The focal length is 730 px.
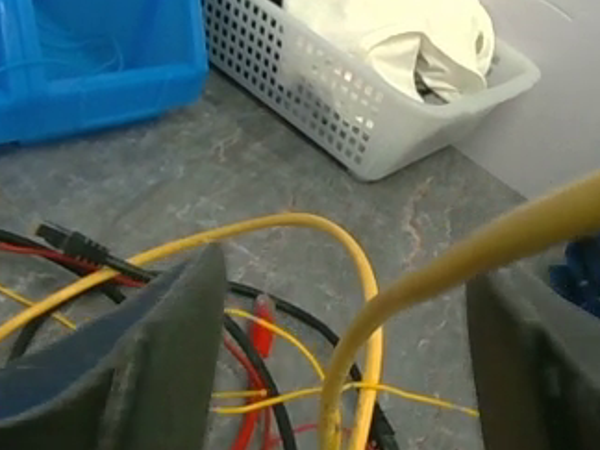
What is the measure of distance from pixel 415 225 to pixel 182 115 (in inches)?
8.46

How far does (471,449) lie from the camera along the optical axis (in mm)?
439

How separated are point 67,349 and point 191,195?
440mm

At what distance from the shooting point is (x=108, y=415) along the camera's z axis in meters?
0.083

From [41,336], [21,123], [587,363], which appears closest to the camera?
[587,363]

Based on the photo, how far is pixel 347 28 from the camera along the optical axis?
604 millimetres

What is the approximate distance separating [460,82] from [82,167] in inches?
13.77

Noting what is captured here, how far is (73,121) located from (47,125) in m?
0.020

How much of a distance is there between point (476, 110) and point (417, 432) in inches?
10.78

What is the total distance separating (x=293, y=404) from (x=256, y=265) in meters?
0.111

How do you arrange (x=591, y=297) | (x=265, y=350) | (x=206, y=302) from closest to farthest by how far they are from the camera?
(x=206, y=302) < (x=265, y=350) < (x=591, y=297)

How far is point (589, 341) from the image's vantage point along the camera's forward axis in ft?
0.297

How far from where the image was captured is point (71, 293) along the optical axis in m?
0.411

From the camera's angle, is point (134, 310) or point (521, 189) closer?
point (134, 310)

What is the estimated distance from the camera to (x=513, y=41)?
723 millimetres

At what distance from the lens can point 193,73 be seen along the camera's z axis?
0.555 meters

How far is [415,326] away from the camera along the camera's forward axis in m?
0.506

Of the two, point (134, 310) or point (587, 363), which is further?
point (134, 310)

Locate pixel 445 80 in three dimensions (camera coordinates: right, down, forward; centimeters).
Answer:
(13.6, -13.5, 66.3)

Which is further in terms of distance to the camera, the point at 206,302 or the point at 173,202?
the point at 173,202

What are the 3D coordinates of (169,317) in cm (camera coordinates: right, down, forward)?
(-1.9, 1.3, 10.7)

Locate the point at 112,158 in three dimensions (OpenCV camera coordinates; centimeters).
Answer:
(-13.4, -4.9, 53.1)

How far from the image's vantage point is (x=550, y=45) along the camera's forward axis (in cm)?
70.0
